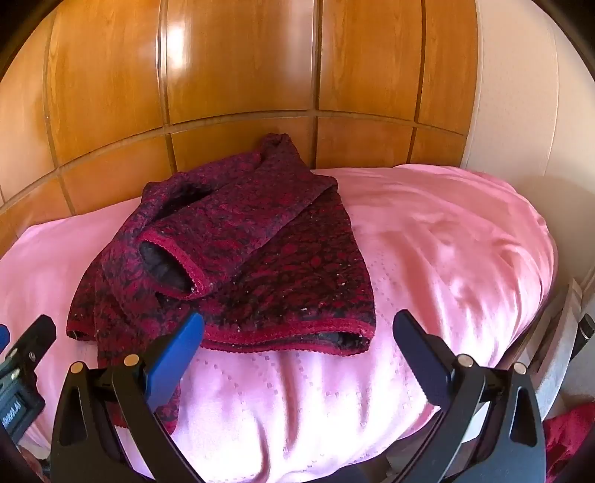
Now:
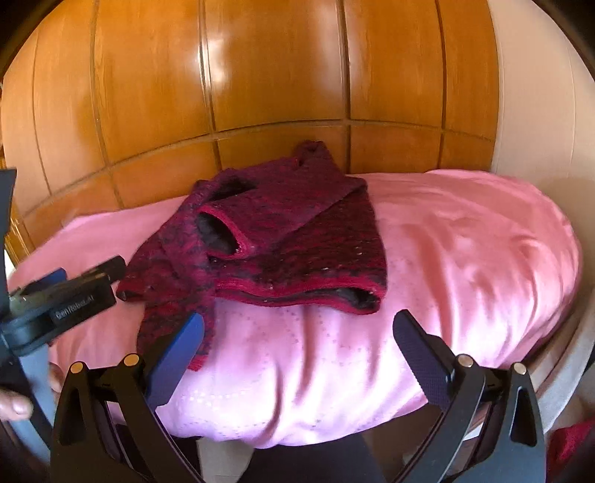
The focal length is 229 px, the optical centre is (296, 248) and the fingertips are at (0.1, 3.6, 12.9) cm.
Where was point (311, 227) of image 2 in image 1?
[279, 242]
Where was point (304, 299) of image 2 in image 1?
[279, 344]
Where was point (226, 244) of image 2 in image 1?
[180, 278]
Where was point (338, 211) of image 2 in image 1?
[308, 219]
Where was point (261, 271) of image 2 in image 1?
[224, 308]
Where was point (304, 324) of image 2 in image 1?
[281, 372]
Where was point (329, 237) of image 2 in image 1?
[302, 258]
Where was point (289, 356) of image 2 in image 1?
[269, 410]
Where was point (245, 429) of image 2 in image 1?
[234, 480]
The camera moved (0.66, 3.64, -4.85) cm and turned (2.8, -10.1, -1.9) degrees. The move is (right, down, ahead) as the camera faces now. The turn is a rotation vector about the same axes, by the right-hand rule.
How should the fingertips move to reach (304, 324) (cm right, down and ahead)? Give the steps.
In image 1: (281, 372)
Lens distortion: too large to triangulate
Estimated depth ≈ 20.9 cm
Right of the camera ≈ 0.7 cm
Down from the camera ≈ 7.2 cm
From the fingertips = (right, down, depth) - fingertips = (0.7, 7.2, 20.9) - (0.1, 3.6, 12.9) = (0.6, 3.6, 8.0) cm
Would closing now pinch that exact spot? no
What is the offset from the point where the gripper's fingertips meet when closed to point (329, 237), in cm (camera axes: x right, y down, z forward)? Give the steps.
In image 1: (302, 258)
Lens distortion: small
With the camera's turn undone = (302, 258) rotated by (-2.8, 10.1, 1.9) degrees = (343, 270)
Parallax in y = 270 - 237 = 33 px
Pixels from centre = 270 - 248 = 22 px
Depth = (focal length * move down - pixels from centre * move ahead) / parallax = (229 * 3.64 - 22 * (-4.85)) / 33 = (833.56 - (-106.7)) / 33 = 940.26 / 33 = 28.5 cm
Right of the camera = (x - centre x) * depth / focal length = (329 - 296) * 28.5 / 229 = 4.1 cm
Down from the camera = (y - centre y) * depth / focal length = (237 - 248) * 28.5 / 229 = -1.4 cm
From the fingertips = (right, down, depth) - fingertips = (4.1, -1.4, 28.5) - (0.1, 3.6, 12.9) = (4.0, -5.0, 15.6) cm
Would closing now pinch that exact spot? no
